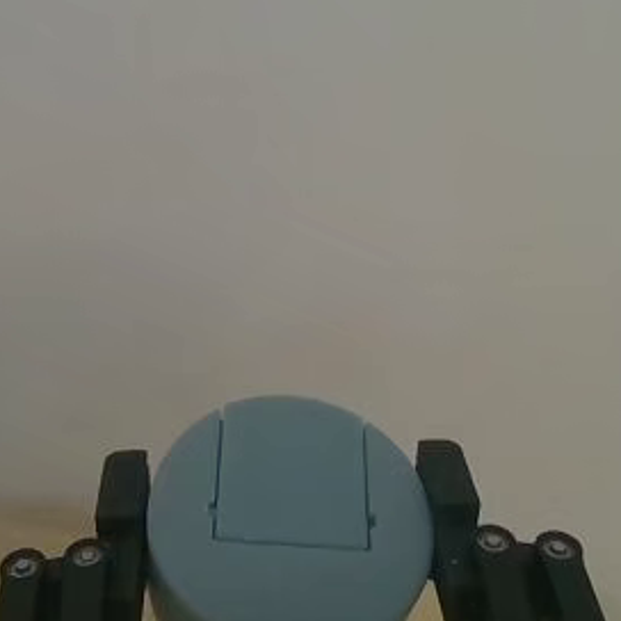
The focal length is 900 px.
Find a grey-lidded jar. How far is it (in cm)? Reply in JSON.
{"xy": [291, 528], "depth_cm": 14.9}
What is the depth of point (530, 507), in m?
0.254
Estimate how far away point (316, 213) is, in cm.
19.7
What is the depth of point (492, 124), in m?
0.184
